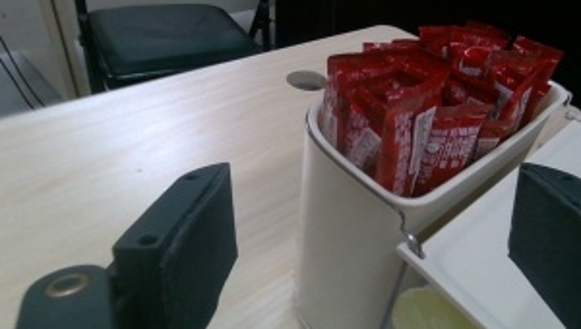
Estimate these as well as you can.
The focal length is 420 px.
Compare the surface at (12, 297) with the surface at (456, 119): which one is closer to the camera? -> Should be the surface at (456, 119).
How far is the surface at (403, 244) from me, looking through this camera (cm)? -> 14.4 cm from the camera.
Please estimate how far the surface at (456, 119) lies from the white lid @ (475, 242). Use cm. -> Approximately 4.7 cm.
Tell me how far into the scene the white lid @ (475, 242) sits, measured from the camera. Use cm. -> Looks like 15.0 cm.
Estimate how far from the lens the surface at (157, 103) is. Use cm. -> Looks like 42.6 cm.
How far would I have to move to get from the surface at (12, 297) to the surface at (533, 95) in a straight line (cm)? -> My estimate is 30.2 cm.
How far back is the surface at (157, 14) relative to the surface at (533, 95), as seen by the camera (cm)? -> About 97.6 cm further away.
How much is the distance from the surface at (446, 231) to the surface at (157, 14) (cm)? -> I get 117.6 cm.
